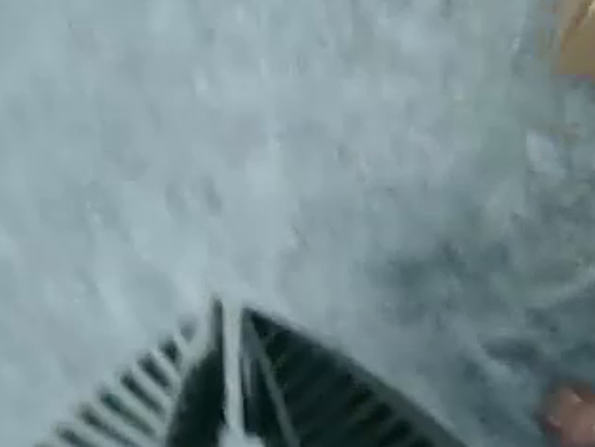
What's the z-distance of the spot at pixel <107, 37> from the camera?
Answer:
About 242 mm.
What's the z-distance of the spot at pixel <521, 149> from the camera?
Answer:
About 224 mm.
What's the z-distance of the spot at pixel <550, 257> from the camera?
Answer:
About 217 mm.
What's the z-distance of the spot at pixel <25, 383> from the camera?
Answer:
About 220 mm.
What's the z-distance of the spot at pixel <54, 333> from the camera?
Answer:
About 223 mm.
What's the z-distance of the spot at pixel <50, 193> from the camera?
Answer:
About 232 mm.
